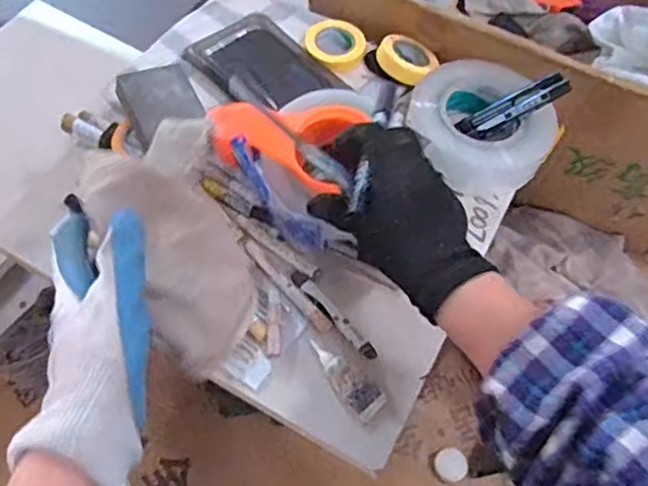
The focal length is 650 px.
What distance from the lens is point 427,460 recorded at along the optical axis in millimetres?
723

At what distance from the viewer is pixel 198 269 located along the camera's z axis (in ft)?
1.340

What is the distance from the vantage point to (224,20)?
0.701 m

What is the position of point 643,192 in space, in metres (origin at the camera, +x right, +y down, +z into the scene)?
(0.357, -0.058, 0.752)

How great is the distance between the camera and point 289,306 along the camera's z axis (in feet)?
1.847

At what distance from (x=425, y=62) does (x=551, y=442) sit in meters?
0.448

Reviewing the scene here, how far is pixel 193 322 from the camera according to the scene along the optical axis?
38.9cm

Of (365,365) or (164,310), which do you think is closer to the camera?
(164,310)

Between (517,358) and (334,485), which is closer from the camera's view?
(517,358)

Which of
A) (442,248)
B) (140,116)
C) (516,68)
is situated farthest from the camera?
(516,68)

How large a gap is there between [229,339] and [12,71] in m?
0.619

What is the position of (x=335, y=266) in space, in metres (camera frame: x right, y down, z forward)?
(0.009, 0.021, 0.588)

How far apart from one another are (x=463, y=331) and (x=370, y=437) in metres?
0.151

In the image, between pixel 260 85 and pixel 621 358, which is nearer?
pixel 621 358

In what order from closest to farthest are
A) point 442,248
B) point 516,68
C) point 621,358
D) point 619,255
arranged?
point 621,358, point 442,248, point 516,68, point 619,255

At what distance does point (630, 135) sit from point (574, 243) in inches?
7.47

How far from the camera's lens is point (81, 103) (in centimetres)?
82.3

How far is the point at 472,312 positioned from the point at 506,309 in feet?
0.067

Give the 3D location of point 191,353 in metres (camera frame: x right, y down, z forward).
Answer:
(-0.079, 0.065, 0.384)

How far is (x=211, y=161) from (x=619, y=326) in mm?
396

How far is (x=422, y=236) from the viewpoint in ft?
1.469

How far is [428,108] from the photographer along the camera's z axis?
647mm

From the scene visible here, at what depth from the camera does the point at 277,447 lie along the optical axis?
70.8 cm
